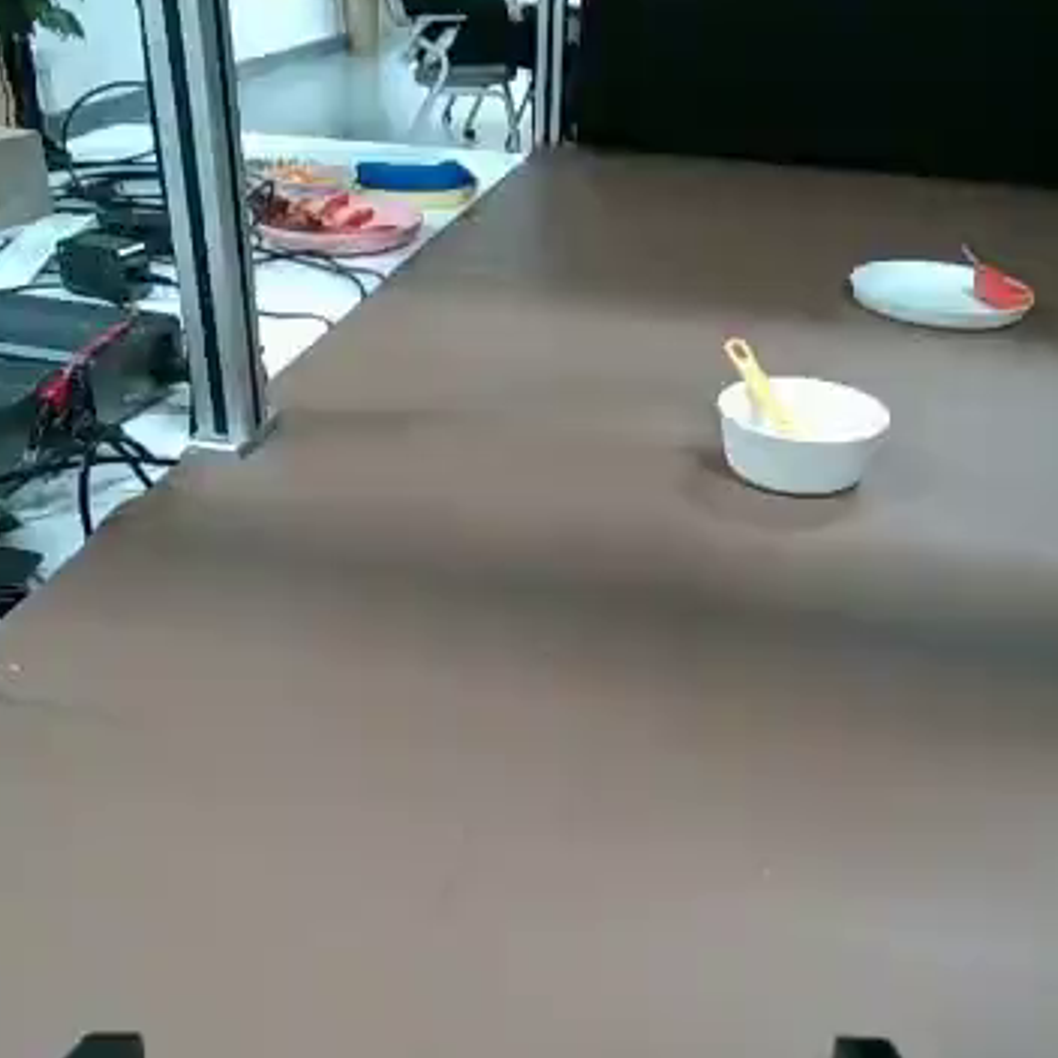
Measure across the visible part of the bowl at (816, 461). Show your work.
True span ≈ 10.3 cm
Edges: (722, 435), (876, 435)
Apparent span = 876 - 722 = 154 px
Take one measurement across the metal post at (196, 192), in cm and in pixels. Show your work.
True span ≈ 4.8 cm
Edges: (167, 196), (241, 187)
Apparent span = √((241 - 167)² + (196 - 187)²) = 75 px
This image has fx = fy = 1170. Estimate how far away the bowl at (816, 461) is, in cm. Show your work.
Distance from the camera = focal length · true span / apparent span = 1170 · 10.3 / 154 = 78.3 cm
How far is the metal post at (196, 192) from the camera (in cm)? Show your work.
Distance from the camera = focal length · true span / apparent span = 1170 · 4.8 / 75 = 74.9 cm
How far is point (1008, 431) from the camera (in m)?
0.917
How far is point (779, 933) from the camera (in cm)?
46.8
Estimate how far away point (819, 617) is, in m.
0.672
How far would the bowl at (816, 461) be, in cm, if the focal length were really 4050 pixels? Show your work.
Distance from the camera = focal length · true span / apparent span = 4050 · 10.3 / 154 = 270.9 cm
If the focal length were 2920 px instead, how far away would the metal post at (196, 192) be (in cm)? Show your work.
Distance from the camera = focal length · true span / apparent span = 2920 · 4.8 / 75 = 186.9 cm
